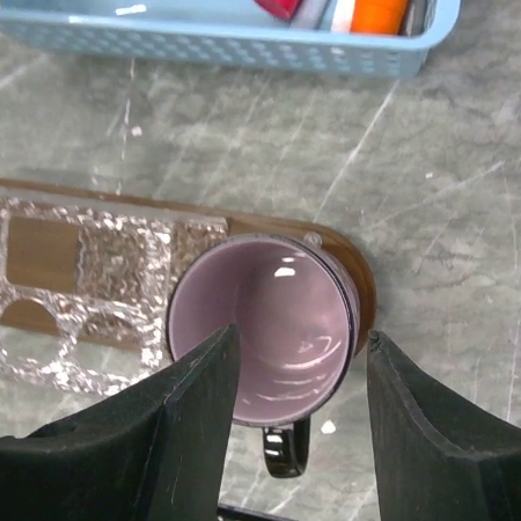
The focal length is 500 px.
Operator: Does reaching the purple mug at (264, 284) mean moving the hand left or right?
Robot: left
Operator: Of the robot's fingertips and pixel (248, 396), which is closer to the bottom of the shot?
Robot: pixel (248, 396)
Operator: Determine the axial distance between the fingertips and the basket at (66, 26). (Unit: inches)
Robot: 7.6
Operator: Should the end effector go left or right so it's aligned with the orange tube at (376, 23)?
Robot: right
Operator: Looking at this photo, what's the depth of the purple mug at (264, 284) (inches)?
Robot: 12.1
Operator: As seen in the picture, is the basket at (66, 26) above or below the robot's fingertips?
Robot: above
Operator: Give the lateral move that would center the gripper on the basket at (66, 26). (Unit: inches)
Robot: left by 5.2
